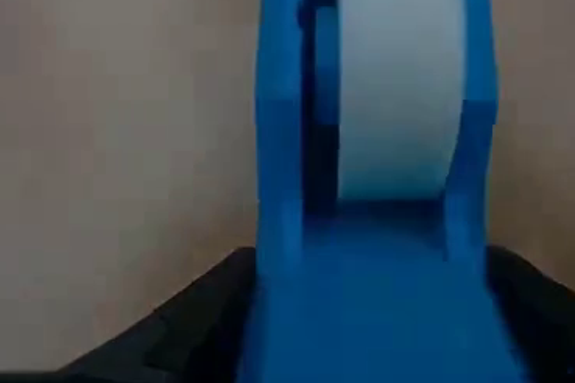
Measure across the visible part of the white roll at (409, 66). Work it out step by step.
Real size: about 1.9 cm
Endpoints: (340, 66), (463, 66)
Size in pixels = 463 - 340 = 123 px
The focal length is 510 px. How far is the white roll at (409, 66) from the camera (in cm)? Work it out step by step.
Depth = focal length * real size / size in pixels = 510 * 1.9 / 123 = 7.9 cm
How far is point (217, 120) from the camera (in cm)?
14.7
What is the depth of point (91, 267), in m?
0.147
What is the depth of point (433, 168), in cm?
8.5
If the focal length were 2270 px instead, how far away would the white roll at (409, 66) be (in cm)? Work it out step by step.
Depth = focal length * real size / size in pixels = 2270 * 1.9 / 123 = 35.1 cm
